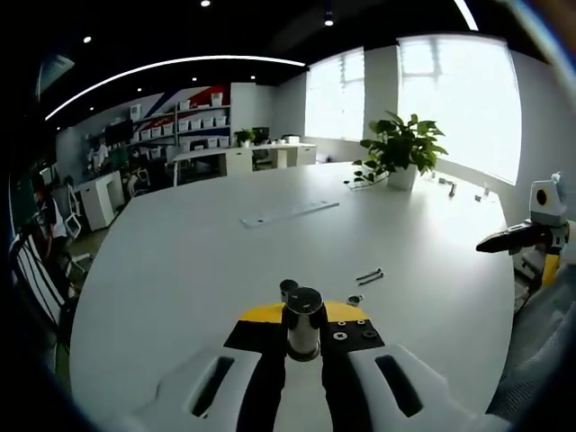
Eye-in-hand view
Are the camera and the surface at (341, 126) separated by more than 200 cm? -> yep
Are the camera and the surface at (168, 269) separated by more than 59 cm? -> nope
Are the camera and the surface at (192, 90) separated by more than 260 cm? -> yep
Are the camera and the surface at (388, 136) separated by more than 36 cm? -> yep
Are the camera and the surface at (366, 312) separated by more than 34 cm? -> nope
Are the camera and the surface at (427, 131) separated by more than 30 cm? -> yep
